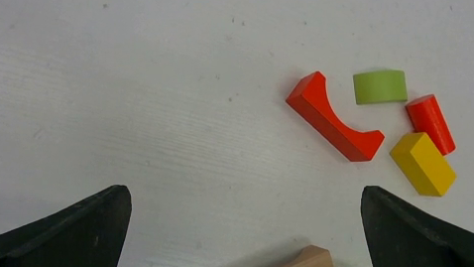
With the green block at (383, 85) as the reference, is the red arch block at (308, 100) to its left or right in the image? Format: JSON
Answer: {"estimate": "left"}
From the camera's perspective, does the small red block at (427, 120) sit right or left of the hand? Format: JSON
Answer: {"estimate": "right"}
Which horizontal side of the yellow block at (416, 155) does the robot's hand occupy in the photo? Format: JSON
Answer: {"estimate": "left"}
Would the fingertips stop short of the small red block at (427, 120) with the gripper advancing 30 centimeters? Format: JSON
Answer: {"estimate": false}
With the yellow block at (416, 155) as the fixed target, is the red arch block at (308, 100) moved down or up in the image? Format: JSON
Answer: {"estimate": "down"}
